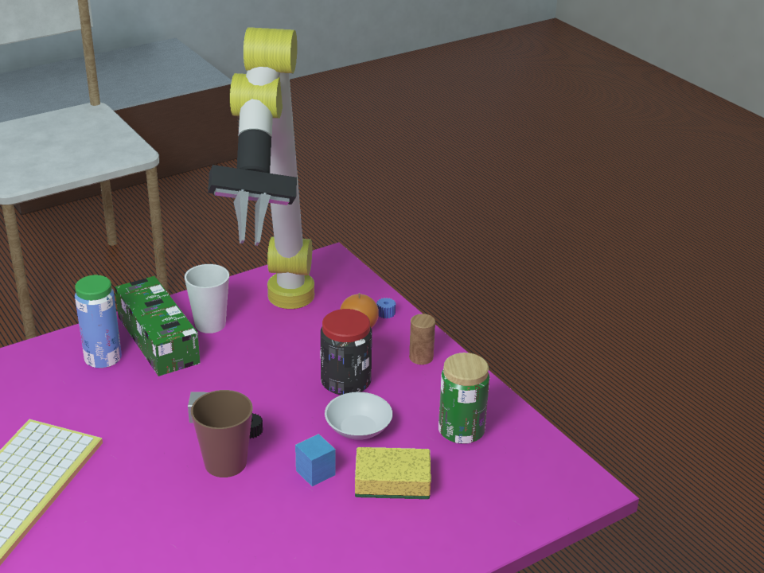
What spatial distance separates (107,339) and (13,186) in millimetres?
1110

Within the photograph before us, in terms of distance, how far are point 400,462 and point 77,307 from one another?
1.968 ft

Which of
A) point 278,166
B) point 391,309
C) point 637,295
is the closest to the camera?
point 278,166

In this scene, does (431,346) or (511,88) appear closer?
(431,346)

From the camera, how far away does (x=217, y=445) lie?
5.623 feet

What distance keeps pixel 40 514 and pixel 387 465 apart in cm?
50.3

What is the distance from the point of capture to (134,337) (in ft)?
6.688

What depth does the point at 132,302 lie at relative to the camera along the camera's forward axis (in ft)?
6.656

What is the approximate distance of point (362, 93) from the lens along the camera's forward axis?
14.856ft

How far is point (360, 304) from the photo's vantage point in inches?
80.55

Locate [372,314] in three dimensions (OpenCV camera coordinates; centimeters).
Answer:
(-1.7, 4.9, 204.9)

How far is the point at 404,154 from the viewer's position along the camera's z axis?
4100 millimetres

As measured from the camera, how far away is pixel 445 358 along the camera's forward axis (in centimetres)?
202.1

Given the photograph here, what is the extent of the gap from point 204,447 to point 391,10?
3.317 metres

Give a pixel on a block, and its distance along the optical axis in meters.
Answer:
(315, 460), 1.724 meters

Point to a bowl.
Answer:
(358,415)

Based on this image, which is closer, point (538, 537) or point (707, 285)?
point (538, 537)

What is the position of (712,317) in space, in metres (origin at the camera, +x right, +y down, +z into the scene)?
(0.929, 0.086, 3.298)

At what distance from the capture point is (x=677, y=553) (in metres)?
2.539
